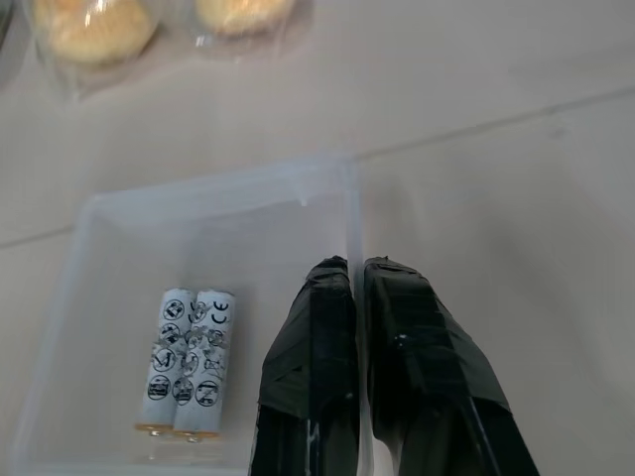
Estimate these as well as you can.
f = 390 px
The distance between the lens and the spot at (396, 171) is 188mm.
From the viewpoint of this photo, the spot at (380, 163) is 192mm away.
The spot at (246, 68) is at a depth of 251mm.
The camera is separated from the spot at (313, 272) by 84mm.
